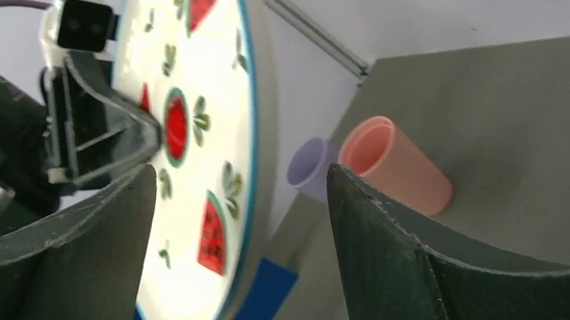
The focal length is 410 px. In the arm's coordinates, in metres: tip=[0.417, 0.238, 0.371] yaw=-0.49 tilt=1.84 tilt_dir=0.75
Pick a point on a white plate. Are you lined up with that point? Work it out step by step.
White plate: at (195, 62)
Going straight down, the gripper lands at: (241, 172)
Gap right in the picture ≈ 0.003 m
Gap up in the picture ≈ 0.055 m
Picture right, in the arm's axes = (cos(yaw), sin(yaw)) = (cos(-0.49), sin(-0.49)) = (0.882, -0.471)
Picture up, in the arm's axes = (-sin(yaw), cos(yaw)) = (0.471, 0.882)
Move = gap right * picture right + gap up * picture up = 0.003 * (0.882, -0.471) + 0.055 * (0.471, 0.882) = (0.029, 0.047) m
New position = tip + move = (0.417, 0.238) + (0.029, 0.047) = (0.446, 0.285) m
Length of the move = sqrt(0.029^2 + 0.047^2) = 0.055 m
Lined up (within 0.02 m)? 0.055 >= 0.02, so no
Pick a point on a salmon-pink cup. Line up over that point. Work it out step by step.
Salmon-pink cup: at (363, 156)
Going straight down, the gripper lands at: (241, 172)
Gap right in the picture ≈ -0.048 m (as if seen from straight overhead; perspective puts the point's pixel right of the landing spot)
Gap up in the picture ≈ 0.327 m
Picture right, in the arm's axes = (cos(yaw), sin(yaw)) = (cos(-0.49), sin(-0.49)) = (0.882, -0.471)
Picture up, in the arm's axes = (-sin(yaw), cos(yaw)) = (0.471, 0.882)
Move = gap right * picture right + gap up * picture up = -0.048 * (0.882, -0.471) + 0.327 * (0.471, 0.882) = (0.112, 0.311) m
New position = tip + move = (0.417, 0.238) + (0.112, 0.311) = (0.529, 0.549) m
Length of the move = sqrt(0.112^2 + 0.311^2) = 0.331 m
Lined up to begin with (within 0.02 m)? 0.331 >= 0.02, so no
